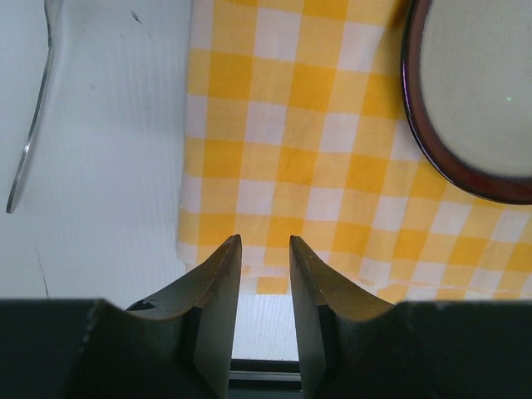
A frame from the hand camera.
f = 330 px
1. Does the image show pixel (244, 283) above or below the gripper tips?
below
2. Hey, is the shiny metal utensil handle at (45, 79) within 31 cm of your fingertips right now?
yes
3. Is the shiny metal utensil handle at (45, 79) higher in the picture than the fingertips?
yes
